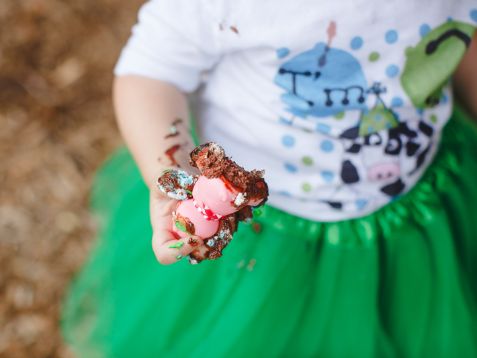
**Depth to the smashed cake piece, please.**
Its depth is about 0.288 metres.

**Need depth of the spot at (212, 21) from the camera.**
That's 0.401 metres.

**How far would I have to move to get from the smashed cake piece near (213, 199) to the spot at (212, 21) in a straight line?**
Roughly 0.185 metres.

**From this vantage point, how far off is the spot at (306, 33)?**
Somewhere near 0.387 metres.

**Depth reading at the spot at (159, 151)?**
Estimated at 0.399 metres.

